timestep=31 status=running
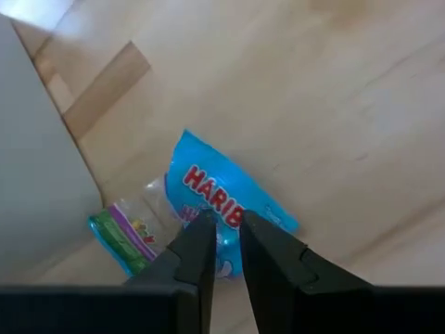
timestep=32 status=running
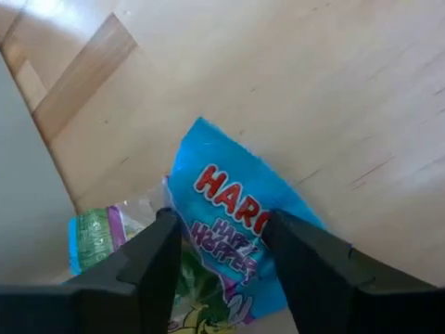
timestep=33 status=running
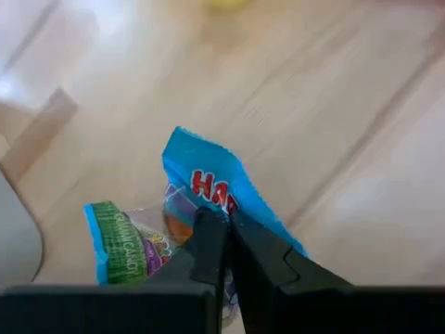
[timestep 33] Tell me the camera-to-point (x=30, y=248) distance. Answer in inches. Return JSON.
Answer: {"answer_in": 6.6}
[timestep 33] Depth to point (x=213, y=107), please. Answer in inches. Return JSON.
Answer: {"answer_in": 6.7}
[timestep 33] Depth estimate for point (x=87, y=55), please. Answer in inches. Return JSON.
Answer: {"answer_in": 7.5}
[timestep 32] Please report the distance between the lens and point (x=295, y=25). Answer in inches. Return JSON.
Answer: {"answer_in": 4.1}
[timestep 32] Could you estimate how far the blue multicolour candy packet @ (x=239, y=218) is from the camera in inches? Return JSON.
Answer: {"answer_in": 3.9}
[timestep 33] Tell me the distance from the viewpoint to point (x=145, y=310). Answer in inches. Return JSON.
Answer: {"answer_in": 1.4}
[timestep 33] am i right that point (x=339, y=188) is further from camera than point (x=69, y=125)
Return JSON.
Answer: {"answer": false}
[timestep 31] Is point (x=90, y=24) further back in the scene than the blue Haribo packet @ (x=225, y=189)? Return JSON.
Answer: {"answer": true}
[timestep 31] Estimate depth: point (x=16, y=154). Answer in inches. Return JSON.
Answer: {"answer_in": 5.4}
